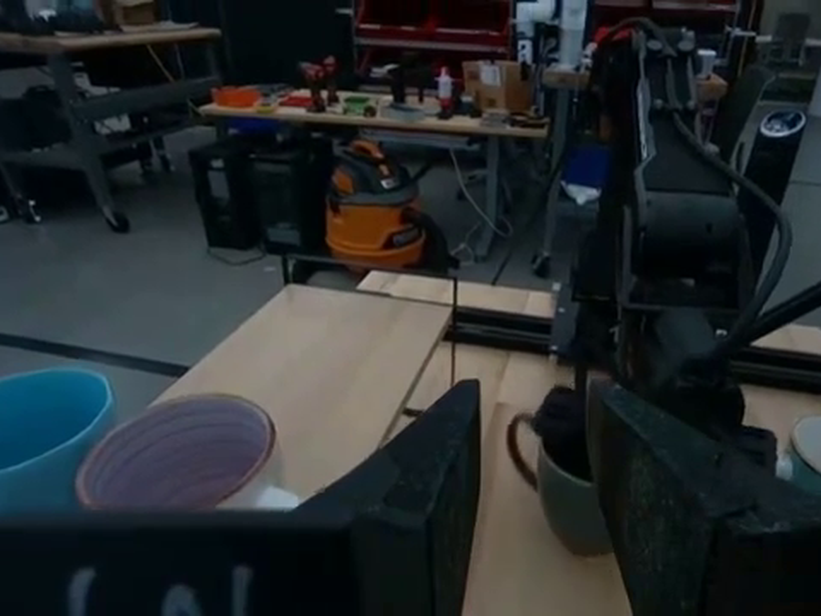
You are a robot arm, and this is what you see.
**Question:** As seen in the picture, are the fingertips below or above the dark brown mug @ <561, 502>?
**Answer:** Above.

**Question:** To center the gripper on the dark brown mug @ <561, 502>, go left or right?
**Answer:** Right.

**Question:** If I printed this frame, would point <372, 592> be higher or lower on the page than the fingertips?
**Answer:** Lower.

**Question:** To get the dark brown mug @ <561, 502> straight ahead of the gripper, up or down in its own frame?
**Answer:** Down.

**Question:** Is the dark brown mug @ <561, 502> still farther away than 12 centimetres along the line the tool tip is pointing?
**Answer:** Yes.

